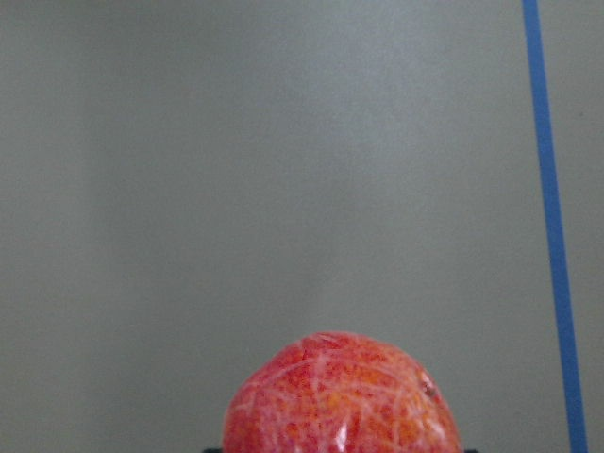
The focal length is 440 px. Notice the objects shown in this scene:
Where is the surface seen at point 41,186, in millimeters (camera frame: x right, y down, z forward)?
(-170, -25, 284)

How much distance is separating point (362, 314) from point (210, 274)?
9.8cm

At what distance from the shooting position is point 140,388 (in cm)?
26.7

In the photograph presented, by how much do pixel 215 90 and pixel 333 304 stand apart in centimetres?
15.9

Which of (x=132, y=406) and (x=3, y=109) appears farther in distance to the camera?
(x=3, y=109)

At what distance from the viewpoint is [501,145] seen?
27.8 centimetres

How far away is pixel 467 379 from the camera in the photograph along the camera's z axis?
10.34 inches

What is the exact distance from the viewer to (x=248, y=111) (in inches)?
11.23

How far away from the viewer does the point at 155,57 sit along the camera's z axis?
0.956ft

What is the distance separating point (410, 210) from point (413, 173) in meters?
0.024

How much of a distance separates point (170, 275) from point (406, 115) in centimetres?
18.2

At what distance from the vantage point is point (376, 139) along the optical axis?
0.281 meters

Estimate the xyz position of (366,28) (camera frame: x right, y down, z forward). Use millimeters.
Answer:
(43, -130, 289)

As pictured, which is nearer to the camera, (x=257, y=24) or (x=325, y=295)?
(x=325, y=295)

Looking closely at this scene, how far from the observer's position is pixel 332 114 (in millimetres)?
283

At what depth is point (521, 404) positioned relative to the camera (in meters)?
0.260

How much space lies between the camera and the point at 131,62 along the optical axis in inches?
11.47

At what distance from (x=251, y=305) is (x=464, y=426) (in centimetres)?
14.7

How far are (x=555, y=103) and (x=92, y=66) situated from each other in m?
0.306

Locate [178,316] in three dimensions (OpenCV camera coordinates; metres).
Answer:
(-0.077, 0.057, 0.272)
